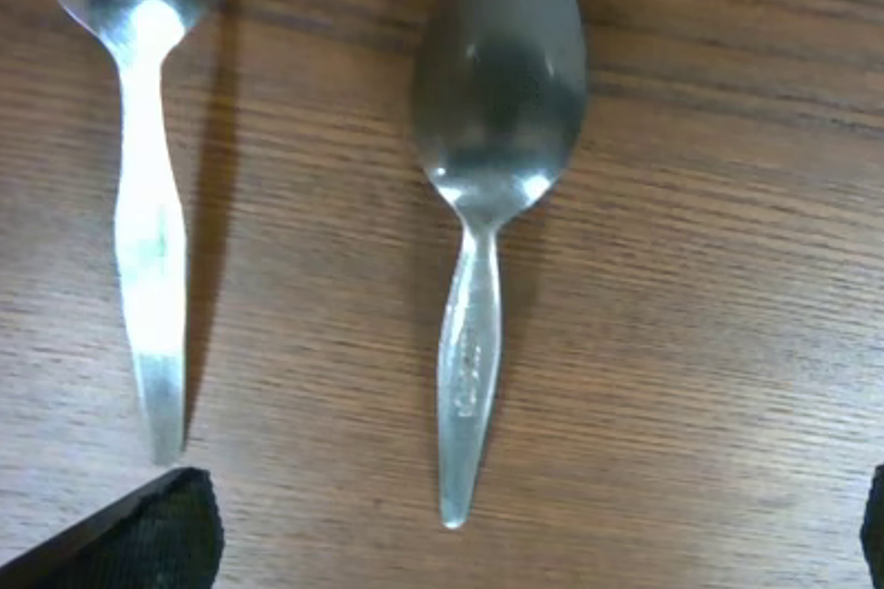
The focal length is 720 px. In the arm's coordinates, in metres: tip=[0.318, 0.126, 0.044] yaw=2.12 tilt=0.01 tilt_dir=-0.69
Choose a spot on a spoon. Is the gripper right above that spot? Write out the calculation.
Spoon: pixel (497, 78)
Where the gripper would land: (547, 293)
Offset right in the image ≈ -0.008 m
Offset up in the image ≈ 0.046 m
Image right, in the arm's axes = (cos(yaw), sin(yaw)) = (cos(2.12), sin(2.12)) = (-0.522, 0.853)
Image up, in the arm's axes = (-sin(yaw), cos(yaw)) = (-0.853, -0.522)
Move = offset right · image right + offset up · image up = -0.008 · (-0.522, 0.853) + 0.046 · (-0.853, -0.522) = (-0.035, -0.031) m
Target = tip + move = (0.318, 0.126) + (-0.035, -0.031) = (0.283, 0.095) m
Length of the move = √((-0.035)² + (-0.031)²) = 0.047 m
Lined up (within 0.02 m)? 0.047 ≥ 0.02, so no
